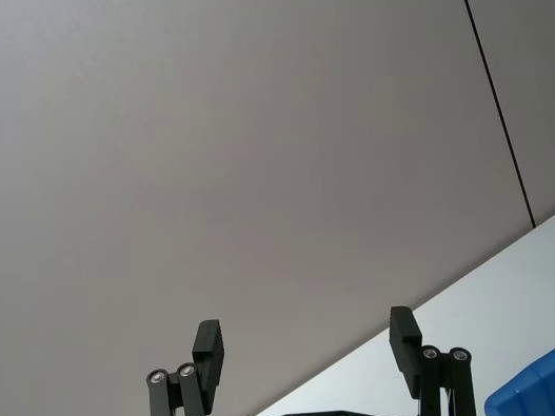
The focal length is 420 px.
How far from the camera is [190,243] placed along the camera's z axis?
1.411ft

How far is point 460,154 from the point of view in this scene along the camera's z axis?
49.2cm

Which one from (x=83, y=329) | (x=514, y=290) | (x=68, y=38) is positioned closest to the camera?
(x=68, y=38)

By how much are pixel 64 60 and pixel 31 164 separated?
0.10 m

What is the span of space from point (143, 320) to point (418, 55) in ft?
1.34

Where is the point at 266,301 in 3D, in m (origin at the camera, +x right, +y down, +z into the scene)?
(-0.011, 0.104, 0.469)

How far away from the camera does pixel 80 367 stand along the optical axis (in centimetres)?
42.9

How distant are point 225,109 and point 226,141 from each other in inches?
1.27

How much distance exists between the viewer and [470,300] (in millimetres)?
491

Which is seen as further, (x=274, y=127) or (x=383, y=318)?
(x=383, y=318)

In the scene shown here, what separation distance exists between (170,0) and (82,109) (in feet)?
0.41

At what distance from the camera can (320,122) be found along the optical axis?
43.6 centimetres

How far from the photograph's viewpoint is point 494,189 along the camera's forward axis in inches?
20.40

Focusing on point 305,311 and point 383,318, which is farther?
point 383,318

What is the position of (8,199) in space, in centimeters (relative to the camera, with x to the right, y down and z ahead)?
(-23.9, -0.8, 37.5)

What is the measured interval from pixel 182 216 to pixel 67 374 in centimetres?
19.5

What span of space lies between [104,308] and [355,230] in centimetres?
27.7

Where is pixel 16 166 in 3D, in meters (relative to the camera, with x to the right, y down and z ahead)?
(-0.231, -0.036, 0.371)

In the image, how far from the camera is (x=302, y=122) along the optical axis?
431 millimetres

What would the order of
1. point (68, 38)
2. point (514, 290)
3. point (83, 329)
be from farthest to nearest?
point (514, 290), point (83, 329), point (68, 38)

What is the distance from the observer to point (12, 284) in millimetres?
393

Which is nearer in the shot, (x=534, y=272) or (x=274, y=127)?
(x=274, y=127)

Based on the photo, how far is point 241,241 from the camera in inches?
17.49
